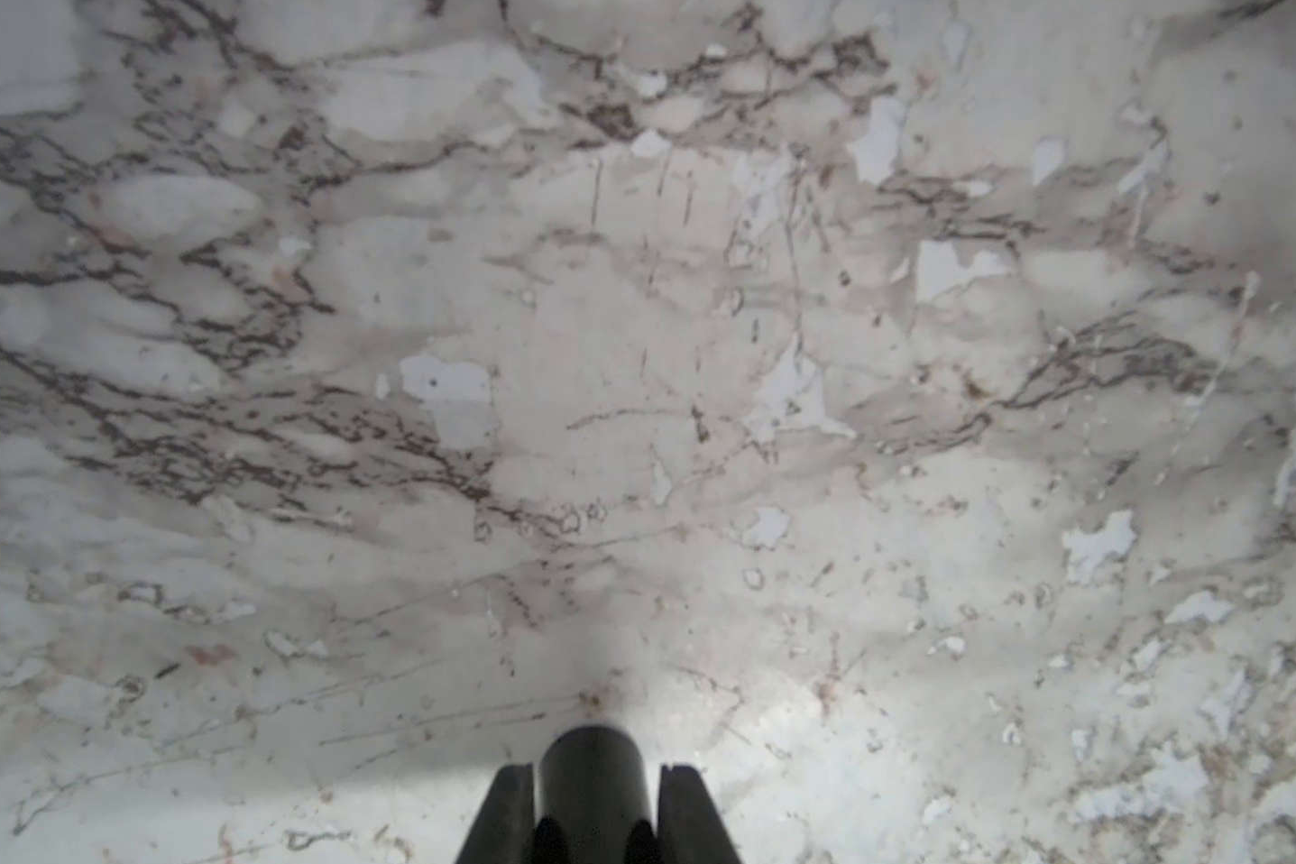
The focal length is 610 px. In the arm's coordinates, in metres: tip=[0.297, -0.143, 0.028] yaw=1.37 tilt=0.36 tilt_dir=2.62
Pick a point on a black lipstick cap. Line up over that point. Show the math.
Black lipstick cap: at (591, 824)
Where the gripper would land: (587, 791)
Gap right in the picture ≈ 0.000 m
Gap up in the picture ≈ 0.001 m
Picture right, in the arm's axes = (cos(yaw), sin(yaw)) = (cos(1.37), sin(1.37)) = (0.199, 0.980)
Picture up, in the arm's axes = (-sin(yaw), cos(yaw)) = (-0.980, 0.199)
Move = gap right · picture right + gap up · picture up = 0.000 · (0.199, 0.980) + 0.001 · (-0.980, 0.199) = (-0.001, 0.000) m
New position = tip + move = (0.297, -0.143) + (-0.001, 0.000) = (0.296, -0.143) m
Distance to move = √((-0.001)² + 0.000²) = 0.001 m
Lined up before the move (within 0.02 m)? 0.001 < 0.02, so yes
